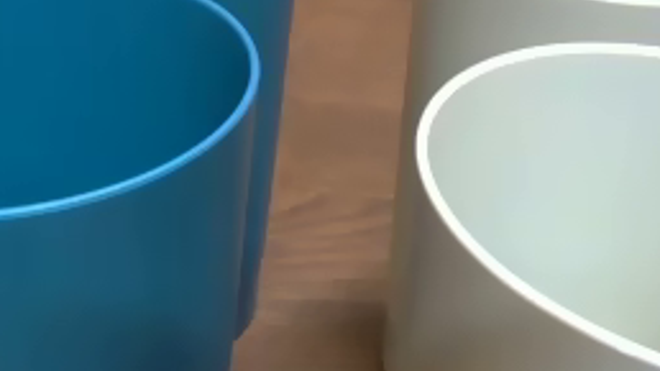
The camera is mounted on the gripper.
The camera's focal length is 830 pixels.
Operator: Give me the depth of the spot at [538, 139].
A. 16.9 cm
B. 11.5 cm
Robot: A
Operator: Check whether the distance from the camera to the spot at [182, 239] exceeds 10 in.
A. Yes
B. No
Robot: B
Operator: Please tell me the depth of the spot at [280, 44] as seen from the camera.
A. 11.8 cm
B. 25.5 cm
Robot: B
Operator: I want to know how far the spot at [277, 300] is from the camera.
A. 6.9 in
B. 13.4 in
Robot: B
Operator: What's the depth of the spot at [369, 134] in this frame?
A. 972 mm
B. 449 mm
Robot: B
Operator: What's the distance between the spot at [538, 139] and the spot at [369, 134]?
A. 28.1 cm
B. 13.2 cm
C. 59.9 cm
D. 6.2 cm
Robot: A
